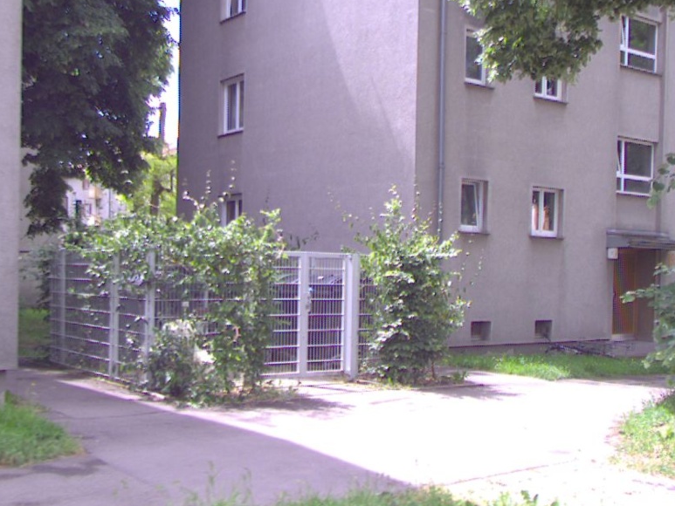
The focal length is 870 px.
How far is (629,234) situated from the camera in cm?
1943

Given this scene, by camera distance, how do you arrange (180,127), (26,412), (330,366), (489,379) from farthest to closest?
(180,127)
(330,366)
(489,379)
(26,412)

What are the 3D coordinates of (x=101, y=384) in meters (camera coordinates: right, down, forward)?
(-3.00, 1.60, 10.73)

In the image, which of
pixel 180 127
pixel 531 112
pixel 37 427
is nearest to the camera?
pixel 37 427

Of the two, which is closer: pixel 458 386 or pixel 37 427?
pixel 37 427

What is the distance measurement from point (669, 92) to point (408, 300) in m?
12.4

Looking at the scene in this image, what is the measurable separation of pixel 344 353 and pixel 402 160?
18.0 feet

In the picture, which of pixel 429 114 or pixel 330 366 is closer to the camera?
pixel 330 366

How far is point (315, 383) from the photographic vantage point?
449 inches

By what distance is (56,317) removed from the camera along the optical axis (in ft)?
41.8

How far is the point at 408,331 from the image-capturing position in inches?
446

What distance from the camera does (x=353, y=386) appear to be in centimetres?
1114

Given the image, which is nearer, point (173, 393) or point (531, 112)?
point (173, 393)

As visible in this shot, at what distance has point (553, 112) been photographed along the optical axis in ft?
60.0

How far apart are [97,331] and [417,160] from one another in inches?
280

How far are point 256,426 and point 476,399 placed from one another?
331 cm

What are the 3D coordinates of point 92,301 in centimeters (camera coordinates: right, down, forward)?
(-334, 63, 1152)

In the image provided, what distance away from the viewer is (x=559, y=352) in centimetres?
1666

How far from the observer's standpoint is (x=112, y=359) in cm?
1089

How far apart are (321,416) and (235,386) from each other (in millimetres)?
2193

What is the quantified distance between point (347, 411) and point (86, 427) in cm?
289

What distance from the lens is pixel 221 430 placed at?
24.7ft

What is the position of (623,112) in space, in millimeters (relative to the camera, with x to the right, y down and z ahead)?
(6352, -3009, 20013)
